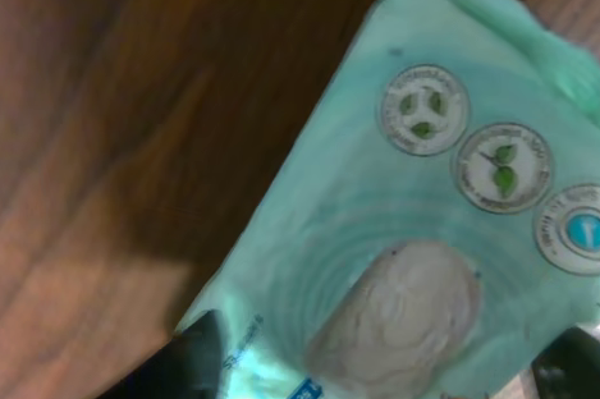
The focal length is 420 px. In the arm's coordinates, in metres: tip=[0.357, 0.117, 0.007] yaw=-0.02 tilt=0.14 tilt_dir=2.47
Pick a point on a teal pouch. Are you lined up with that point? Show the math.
Teal pouch: pixel (484, 211)
Where the gripper would land: (361, 341)
Error right in the image ≈ 0.022 m
Error up in the image ≈ 0.038 m
Image right, in the arm's axes = (cos(yaw), sin(yaw)) = (cos(-0.02), sin(-0.02)) = (1.000, -0.020)
Image up, in the arm's axes = (-sin(yaw), cos(yaw)) = (0.020, 1.000)
Move = error right · image right + error up · image up = 0.022 · (1.000, -0.020) + 0.038 · (0.020, 1.000) = (0.023, 0.038) m
Target = tip + move = (0.357, 0.117) + (0.023, 0.038) = (0.380, 0.155) m
Distance to move = √(0.023² + 0.038²) = 0.044 m
Lined up (within 0.02 m)? 0.044 ≥ 0.02, so no
